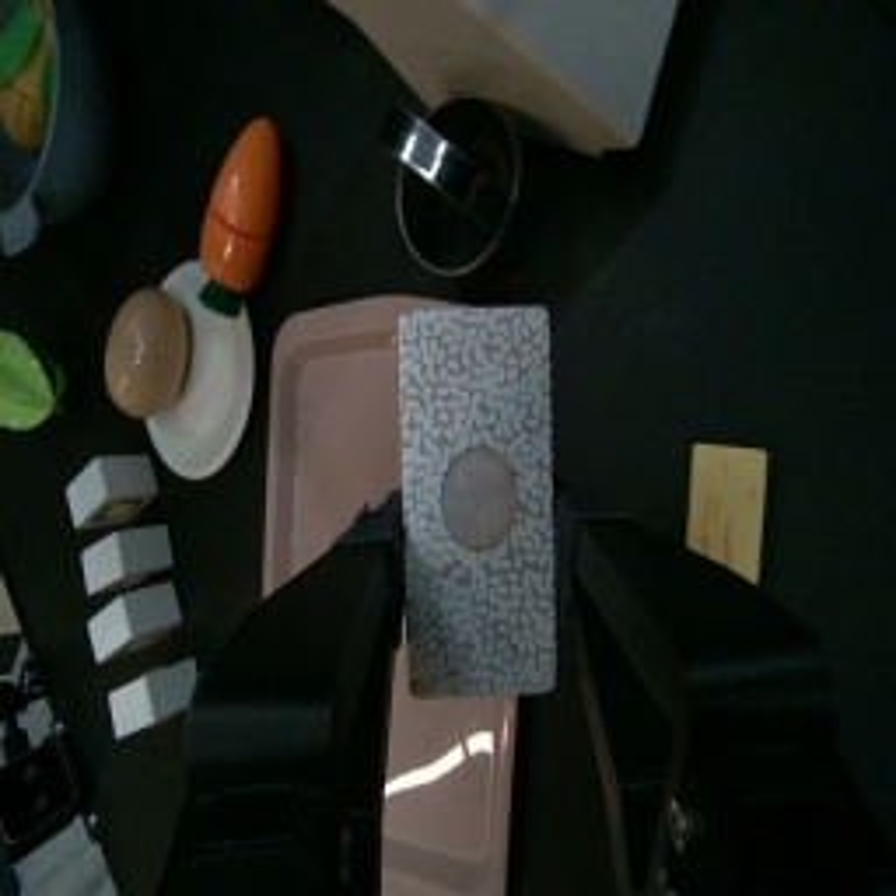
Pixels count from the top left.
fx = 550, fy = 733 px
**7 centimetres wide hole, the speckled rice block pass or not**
Yep

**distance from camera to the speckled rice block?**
12.2 centimetres

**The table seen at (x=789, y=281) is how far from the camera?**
21.4 centimetres

